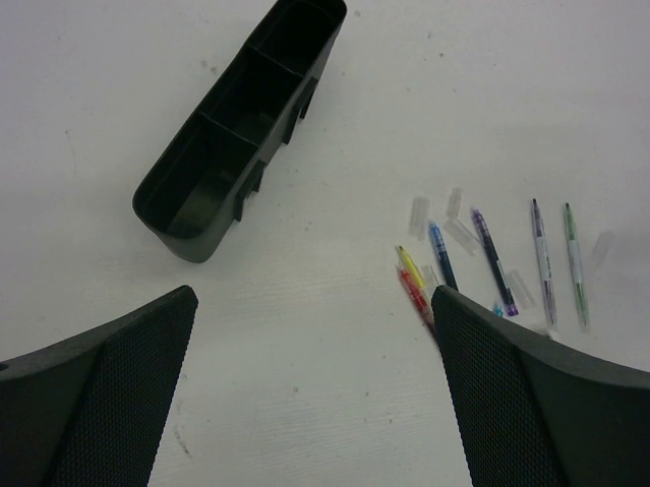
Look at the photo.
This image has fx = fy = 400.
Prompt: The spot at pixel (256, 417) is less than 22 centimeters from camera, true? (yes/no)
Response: no

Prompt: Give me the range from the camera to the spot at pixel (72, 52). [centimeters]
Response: Roughly 36.2 centimeters from the viewpoint.

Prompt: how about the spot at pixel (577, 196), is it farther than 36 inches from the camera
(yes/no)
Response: no

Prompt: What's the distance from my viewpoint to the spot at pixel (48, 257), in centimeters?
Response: 32.0 centimeters from the camera.

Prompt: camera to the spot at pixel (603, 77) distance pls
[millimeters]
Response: That's 518 millimeters.

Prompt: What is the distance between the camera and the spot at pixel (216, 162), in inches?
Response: The depth is 13.2 inches.

